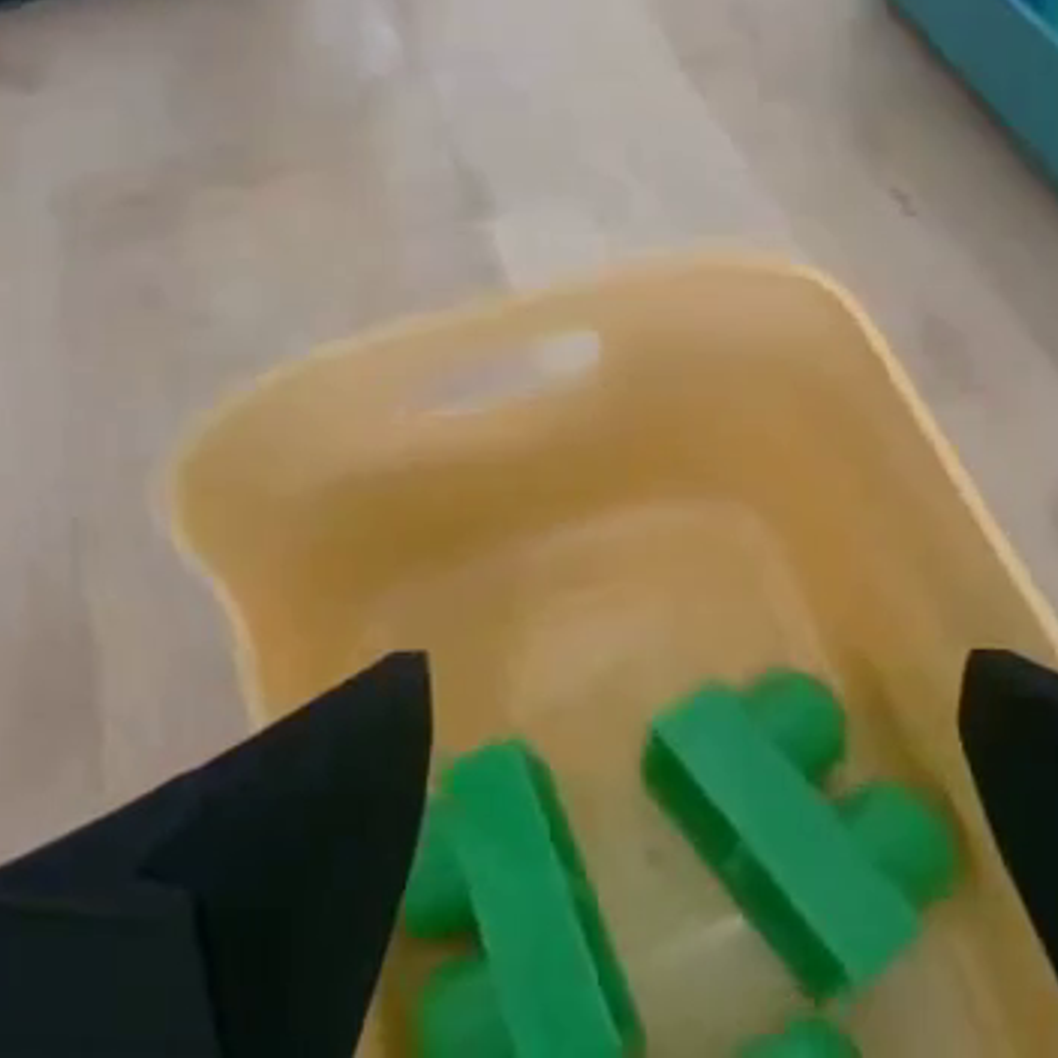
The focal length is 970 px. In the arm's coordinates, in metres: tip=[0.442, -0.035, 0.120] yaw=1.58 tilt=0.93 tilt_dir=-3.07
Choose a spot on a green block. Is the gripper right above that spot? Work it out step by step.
Green block: at (782, 843)
Going straight down, the gripper lands at: (700, 895)
Error right in the picture ≈ 0.015 m
Error up in the picture ≈ 0.003 m
Picture right, in the arm's axes = (cos(yaw), sin(yaw)) = (cos(1.58), sin(1.58)) = (-0.009, 1.000)
Picture up, in the arm's axes = (-sin(yaw), cos(yaw)) = (-1.000, -0.009)
Move = error right × picture right + error up × picture up = 0.015 × (-0.009, 1.000) + 0.003 × (-1.000, -0.009) = (-0.003, 0.015) m
New position = tip + move = (0.442, -0.035) + (-0.003, 0.015) = (0.439, -0.020) m
Distance to move = √((-0.003)² + 0.015²) = 0.015 m
Lined up (within 0.02 m)? 0.015 < 0.02, so yes
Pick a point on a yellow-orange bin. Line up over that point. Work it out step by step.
Yellow-orange bin: at (536, 368)
Going straight down, the gripper lands at: (700, 895)
Error right in the picture ≈ -0.030 m
Error up in the picture ≈ 0.097 m
Picture right, in the arm's axes = (cos(yaw), sin(yaw)) = (cos(1.58), sin(1.58)) = (-0.009, 1.000)
Picture up, in the arm's axes = (-sin(yaw), cos(yaw)) = (-1.000, -0.009)
Move = error right × picture right + error up × picture up = -0.030 × (-0.009, 1.000) + 0.097 × (-1.000, -0.009) = (-0.097, -0.031) m
New position = tip + move = (0.442, -0.035) + (-0.097, -0.031) = (0.345, -0.066) m
Distance to move = √((-0.097)² + (-0.031)²) = 0.102 m
Lined up before moving (within 0.02 m)? 0.102 ≥ 0.02, so no
